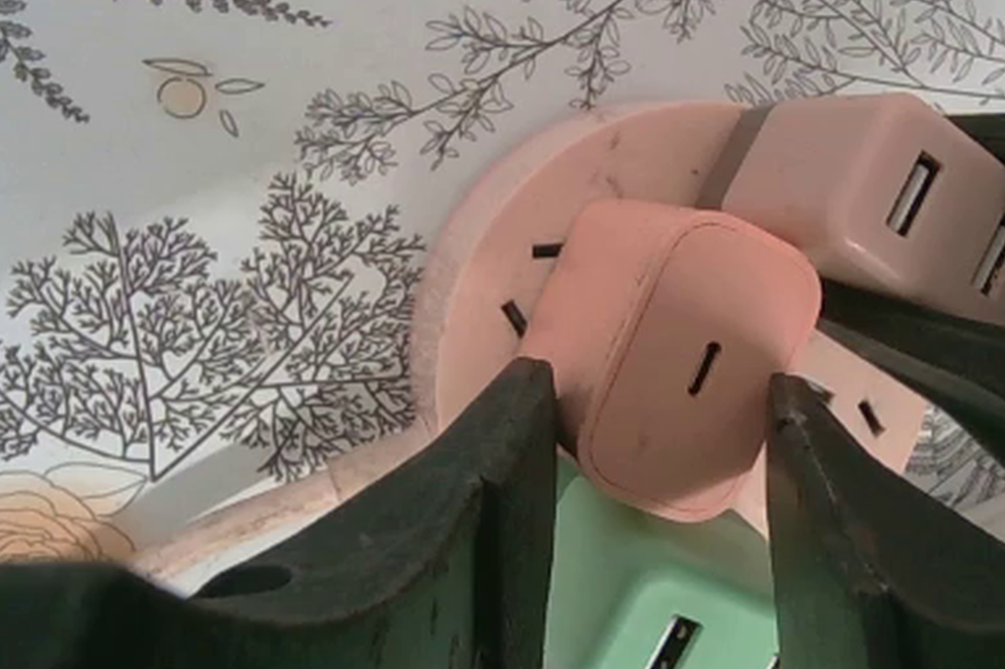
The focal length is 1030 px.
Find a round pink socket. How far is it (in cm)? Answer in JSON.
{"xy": [478, 245], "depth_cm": 17.2}
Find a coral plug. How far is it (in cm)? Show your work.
Location: (673, 321)
Edge pixels: (599, 486), (721, 212)
Size in the image = √((721 - 599)² + (486 - 212)²) = 300 px
Physical size ≈ 4.1 cm
Depth = focal length × physical size / size in the image = 1030 × 4.1 / 300 = 14.1 cm
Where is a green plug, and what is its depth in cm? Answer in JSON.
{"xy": [673, 665], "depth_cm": 14.3}
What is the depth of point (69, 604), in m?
0.036
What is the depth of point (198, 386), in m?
0.184
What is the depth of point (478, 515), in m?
0.092
